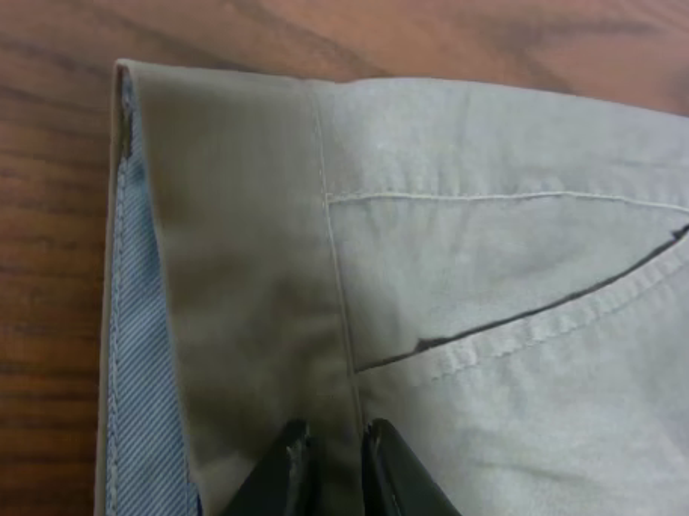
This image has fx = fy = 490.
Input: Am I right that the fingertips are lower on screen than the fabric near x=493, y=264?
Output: Yes
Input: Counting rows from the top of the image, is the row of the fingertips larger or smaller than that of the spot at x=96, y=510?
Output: Smaller
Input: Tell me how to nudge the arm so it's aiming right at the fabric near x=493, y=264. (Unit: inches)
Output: Right by 1.8 inches; up by 0.5 inches
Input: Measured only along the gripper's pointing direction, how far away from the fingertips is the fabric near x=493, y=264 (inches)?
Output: ~2.2 inches
